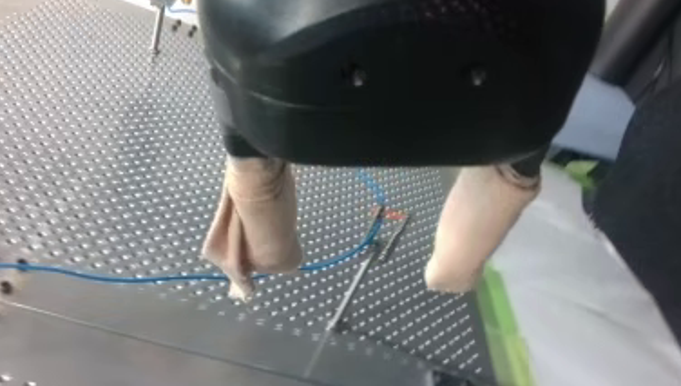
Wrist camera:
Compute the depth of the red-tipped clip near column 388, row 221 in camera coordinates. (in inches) Estimated at 30.9 in.
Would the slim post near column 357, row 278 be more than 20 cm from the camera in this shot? yes
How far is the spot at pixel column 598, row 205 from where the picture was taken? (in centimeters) Maybe 111.3 cm.
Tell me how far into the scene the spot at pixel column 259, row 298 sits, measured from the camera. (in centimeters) Somewhere near 58.4 cm.
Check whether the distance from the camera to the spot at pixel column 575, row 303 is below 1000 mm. yes
